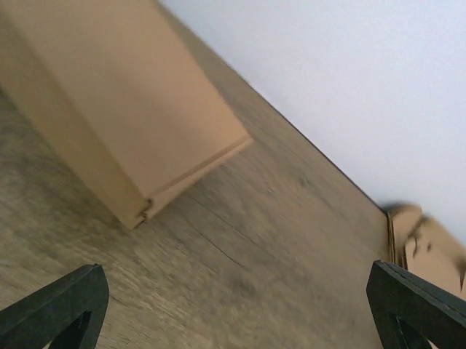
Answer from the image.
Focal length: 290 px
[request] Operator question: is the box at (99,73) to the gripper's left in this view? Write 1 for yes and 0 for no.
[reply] 1
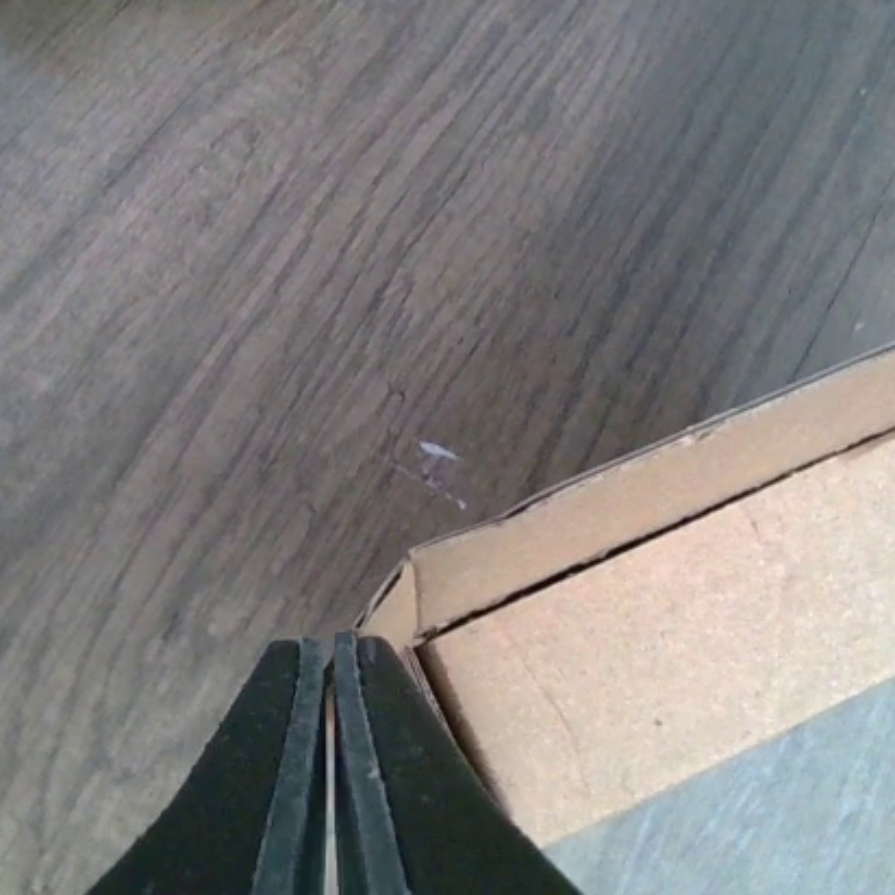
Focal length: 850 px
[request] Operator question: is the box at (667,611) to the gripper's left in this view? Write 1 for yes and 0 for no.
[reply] 0
